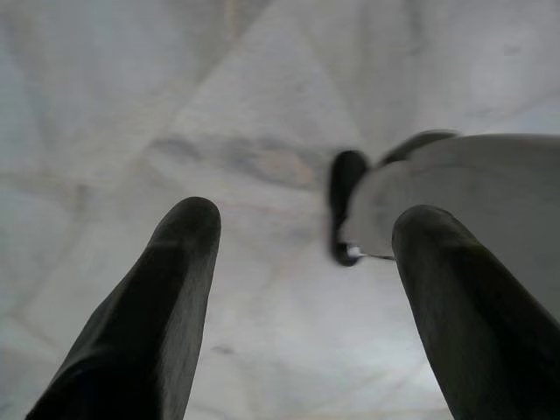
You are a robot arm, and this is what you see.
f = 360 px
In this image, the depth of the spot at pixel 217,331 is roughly 671 millimetres.
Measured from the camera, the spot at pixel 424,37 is 594 millimetres away.
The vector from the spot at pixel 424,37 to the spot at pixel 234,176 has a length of 398 millimetres.
